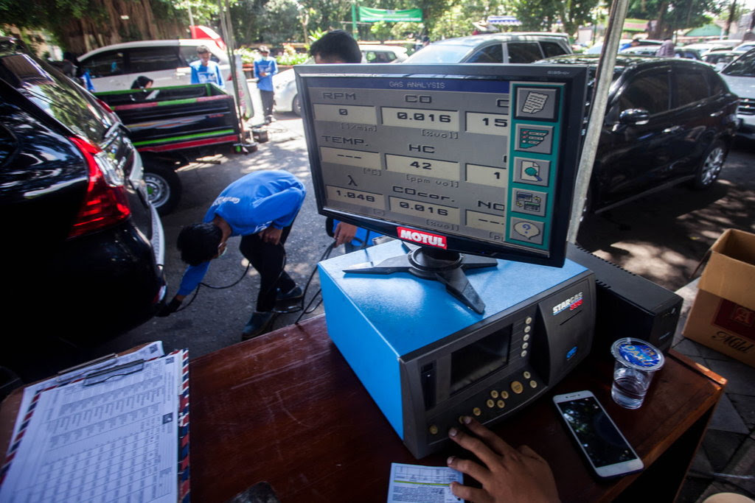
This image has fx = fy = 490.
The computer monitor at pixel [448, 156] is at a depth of 0.725 m.
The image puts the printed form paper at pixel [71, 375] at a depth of 0.793 m.
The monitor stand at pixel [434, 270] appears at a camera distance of 0.810 m.
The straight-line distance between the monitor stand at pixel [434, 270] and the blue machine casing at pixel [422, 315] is 0.117 m.
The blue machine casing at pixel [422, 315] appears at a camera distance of 0.715 m.
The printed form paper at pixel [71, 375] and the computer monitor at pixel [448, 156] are 0.697 m apart.
